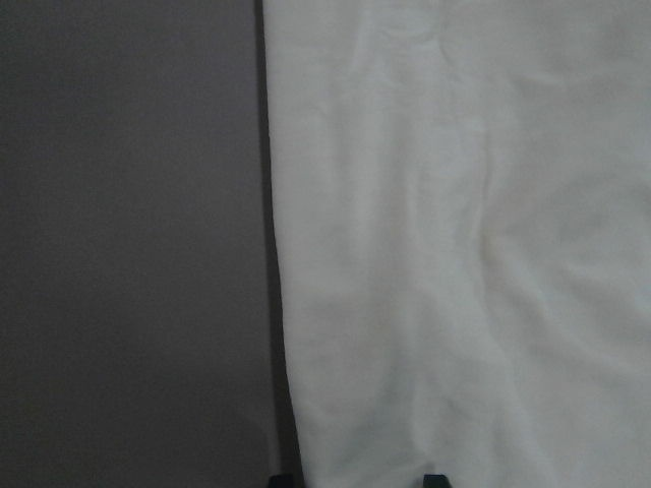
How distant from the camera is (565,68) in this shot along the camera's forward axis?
0.183 metres

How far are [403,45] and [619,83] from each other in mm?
90

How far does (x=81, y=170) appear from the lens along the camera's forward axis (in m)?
0.153

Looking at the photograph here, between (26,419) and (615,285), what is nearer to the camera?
(26,419)

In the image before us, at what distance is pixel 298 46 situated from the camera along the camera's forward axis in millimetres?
160

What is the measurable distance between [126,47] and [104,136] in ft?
0.102

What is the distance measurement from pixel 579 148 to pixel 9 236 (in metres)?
0.200

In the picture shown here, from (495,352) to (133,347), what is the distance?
121 millimetres

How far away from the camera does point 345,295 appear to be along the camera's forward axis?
0.157 meters

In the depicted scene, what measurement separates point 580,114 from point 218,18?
0.456 ft

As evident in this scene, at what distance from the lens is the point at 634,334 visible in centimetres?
17.4

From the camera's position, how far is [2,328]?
5.73 inches

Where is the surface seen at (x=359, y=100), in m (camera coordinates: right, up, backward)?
(0.012, 0.051, -0.164)

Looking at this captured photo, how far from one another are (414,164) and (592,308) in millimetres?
84

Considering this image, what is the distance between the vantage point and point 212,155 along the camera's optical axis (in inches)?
6.30

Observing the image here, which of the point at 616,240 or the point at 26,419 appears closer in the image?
the point at 26,419

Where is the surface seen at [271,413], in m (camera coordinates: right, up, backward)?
(-0.018, -0.056, -0.159)

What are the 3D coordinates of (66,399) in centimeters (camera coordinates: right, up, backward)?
(-8.1, -4.8, -14.8)

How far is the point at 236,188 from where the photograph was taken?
0.161 metres

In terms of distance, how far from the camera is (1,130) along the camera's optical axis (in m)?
0.149
